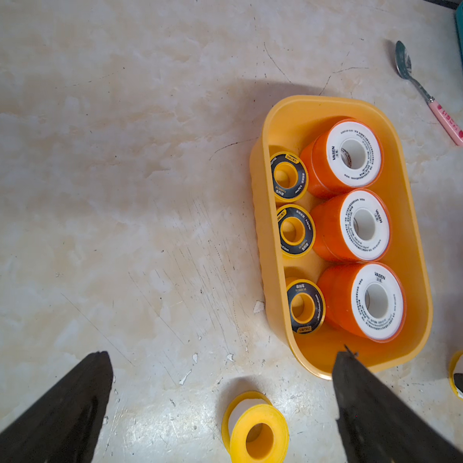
If a plate must go to the left of both the orange sealing tape roll at <360, 288> and the yellow roll at <255, 435> in the image, which one must it go beside, the orange sealing tape roll at <360, 288> or the yellow roll at <255, 435>?
the yellow roll
With a gradient filter shading the lower part of the frame, which of the orange sealing tape roll at <360, 288> or the yellow roll at <255, 435> receives heavier shading?
the yellow roll
To give the orange sealing tape roll at <360, 288> more sideways clearance from the yellow roll at <255, 435>, which way should the orange sealing tape roll at <360, 288> be slid in the image, right or left?
right
If y increases upward from the bottom of the image, is the y of the orange sealing tape roll at <360, 288> minus the y of the yellow roll at <255, 435> negative or positive?
positive
